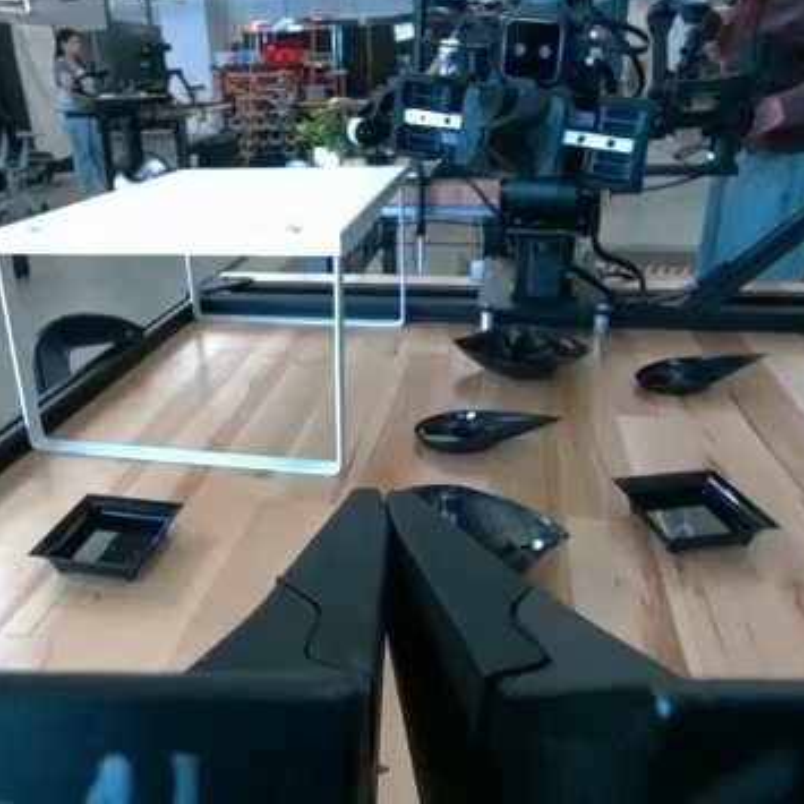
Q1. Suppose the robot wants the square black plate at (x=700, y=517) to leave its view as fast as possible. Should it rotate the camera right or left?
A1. left

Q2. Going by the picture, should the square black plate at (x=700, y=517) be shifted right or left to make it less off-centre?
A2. left

